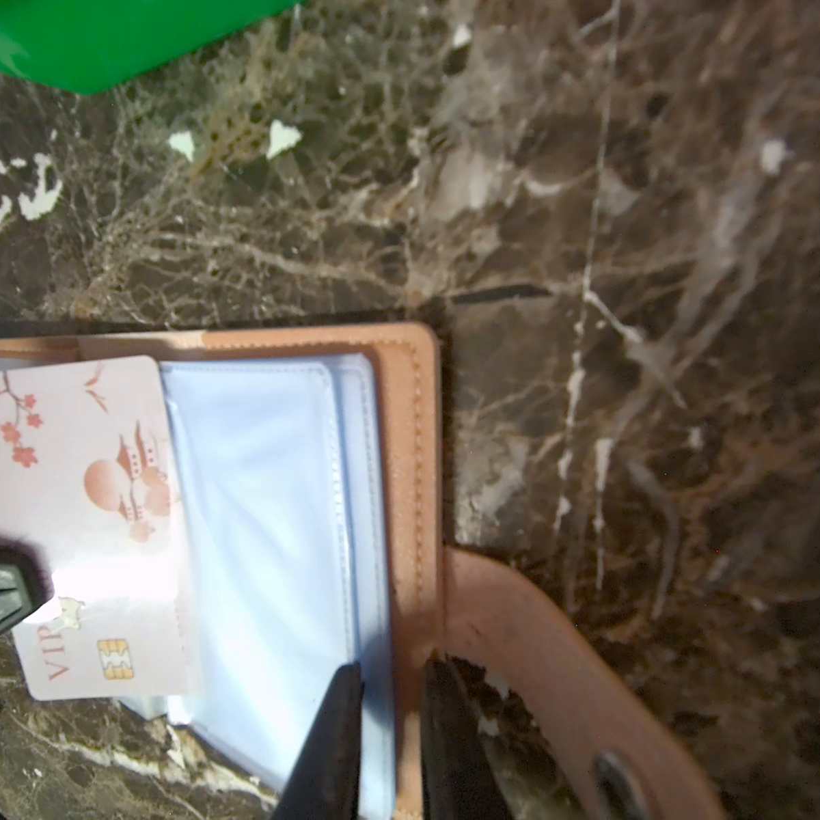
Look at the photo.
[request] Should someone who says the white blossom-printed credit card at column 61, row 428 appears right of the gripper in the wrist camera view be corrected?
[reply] yes
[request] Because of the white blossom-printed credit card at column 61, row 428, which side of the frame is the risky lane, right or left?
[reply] left
